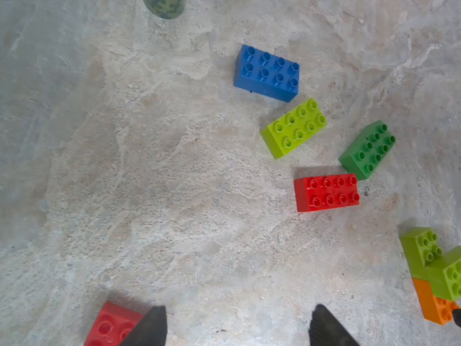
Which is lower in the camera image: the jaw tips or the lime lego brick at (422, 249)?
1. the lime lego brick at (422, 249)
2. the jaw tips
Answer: 2
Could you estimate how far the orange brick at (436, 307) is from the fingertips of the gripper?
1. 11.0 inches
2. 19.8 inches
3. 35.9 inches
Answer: 1
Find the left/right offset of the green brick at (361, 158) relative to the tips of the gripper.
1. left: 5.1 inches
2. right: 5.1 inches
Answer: 2
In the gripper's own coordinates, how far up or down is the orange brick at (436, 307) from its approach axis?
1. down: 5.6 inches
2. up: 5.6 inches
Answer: 1
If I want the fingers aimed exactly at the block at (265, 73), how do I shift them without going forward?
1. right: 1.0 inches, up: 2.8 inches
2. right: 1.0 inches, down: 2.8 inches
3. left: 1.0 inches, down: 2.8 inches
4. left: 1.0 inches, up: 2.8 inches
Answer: 1
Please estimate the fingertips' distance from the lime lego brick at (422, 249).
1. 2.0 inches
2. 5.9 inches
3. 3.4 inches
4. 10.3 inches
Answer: 4
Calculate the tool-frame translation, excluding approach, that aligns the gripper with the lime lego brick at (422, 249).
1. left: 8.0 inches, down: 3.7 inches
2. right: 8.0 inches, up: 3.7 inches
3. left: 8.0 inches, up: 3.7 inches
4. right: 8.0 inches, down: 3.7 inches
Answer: 4
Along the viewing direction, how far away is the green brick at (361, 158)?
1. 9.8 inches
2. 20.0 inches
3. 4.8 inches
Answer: 1
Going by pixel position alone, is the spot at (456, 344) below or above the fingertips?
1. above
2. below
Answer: 2
